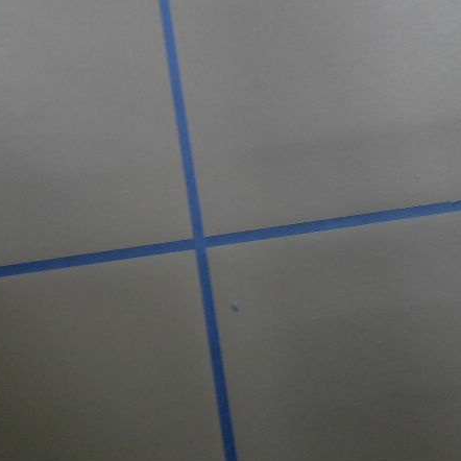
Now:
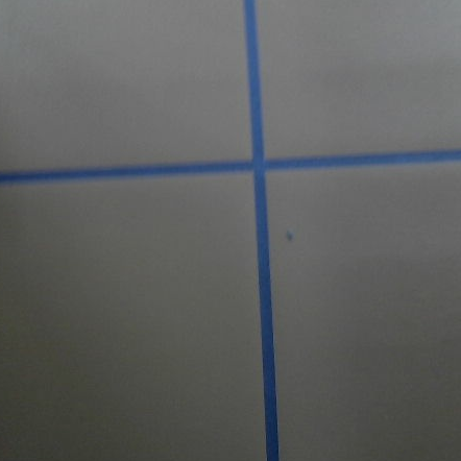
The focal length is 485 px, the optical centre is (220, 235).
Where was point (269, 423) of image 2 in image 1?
out of view
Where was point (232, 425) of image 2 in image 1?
out of view
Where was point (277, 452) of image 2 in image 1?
out of view
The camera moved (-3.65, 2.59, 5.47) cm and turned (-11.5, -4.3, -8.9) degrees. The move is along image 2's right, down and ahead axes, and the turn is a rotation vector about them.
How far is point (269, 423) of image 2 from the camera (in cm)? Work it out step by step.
Match in image 1: out of view, so can't triangulate
Depth ≈ 37.9 cm
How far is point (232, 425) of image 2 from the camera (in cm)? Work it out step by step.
Match in image 1: out of view, so can't triangulate
Depth ≈ 38.1 cm
